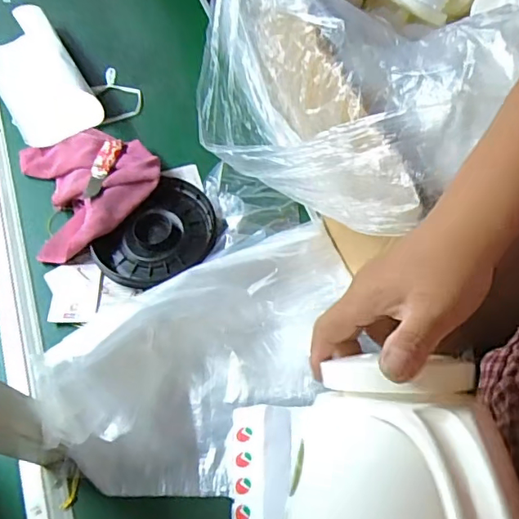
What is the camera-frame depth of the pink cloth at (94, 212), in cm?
63.0
